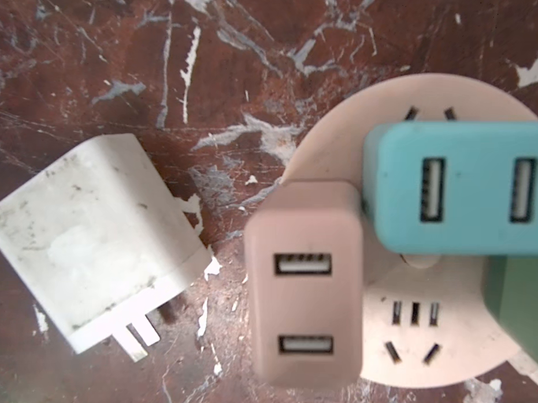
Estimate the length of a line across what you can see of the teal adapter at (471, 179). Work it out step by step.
True size ≈ 2.5 cm
Edges: (471, 122), (471, 254)
Size in pixels = 254 - 122 = 132 px
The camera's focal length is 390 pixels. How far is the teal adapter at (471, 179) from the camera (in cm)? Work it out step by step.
Depth = focal length × true size / size in pixels = 390 × 2.5 / 132 = 7.4 cm
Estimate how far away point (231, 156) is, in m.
0.155
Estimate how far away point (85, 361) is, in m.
0.180
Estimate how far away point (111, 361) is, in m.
0.179
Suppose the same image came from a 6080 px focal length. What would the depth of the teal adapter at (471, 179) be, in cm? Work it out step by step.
Depth = focal length × true size / size in pixels = 6080 × 2.5 / 132 = 115.2 cm
